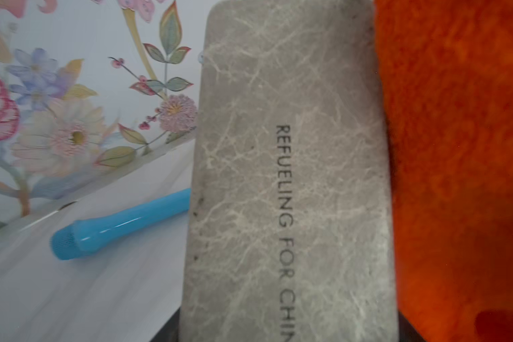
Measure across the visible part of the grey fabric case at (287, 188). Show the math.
Physical span ≈ 6.5 cm
Edge pixels: (192, 188), (389, 188)
Apparent span = 389 − 192 = 197 px
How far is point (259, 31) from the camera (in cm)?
8.6
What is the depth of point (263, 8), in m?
0.088
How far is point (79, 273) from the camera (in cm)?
31.6
